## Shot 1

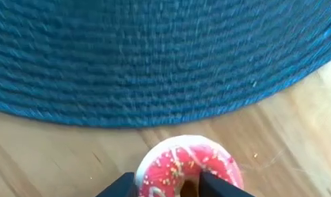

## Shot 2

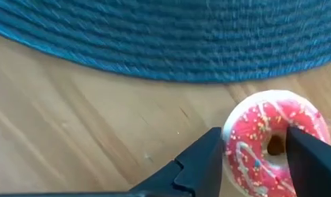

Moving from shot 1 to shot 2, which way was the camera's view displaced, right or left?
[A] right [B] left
[B]
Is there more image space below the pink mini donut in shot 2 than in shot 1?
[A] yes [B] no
[A]
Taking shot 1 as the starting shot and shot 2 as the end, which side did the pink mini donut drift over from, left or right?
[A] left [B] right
[A]
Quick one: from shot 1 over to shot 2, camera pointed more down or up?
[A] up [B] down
[B]
